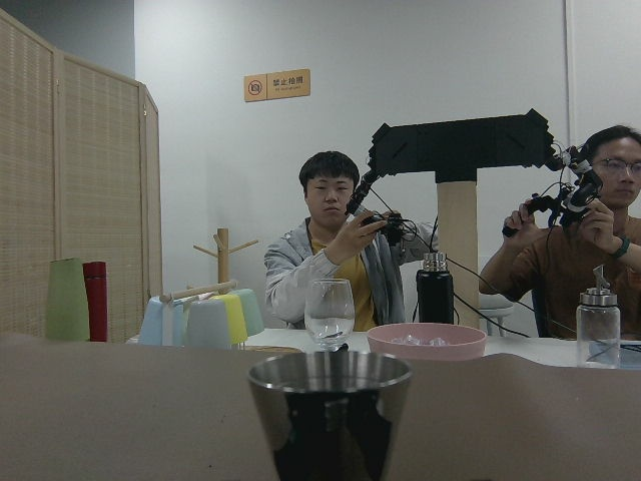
Along the camera's viewing axis, point [324, 65] is 264 cm out.
The depth at point [614, 61] is 226 cm.
distance from point [372, 76] to point [169, 53] is roughly 129 cm
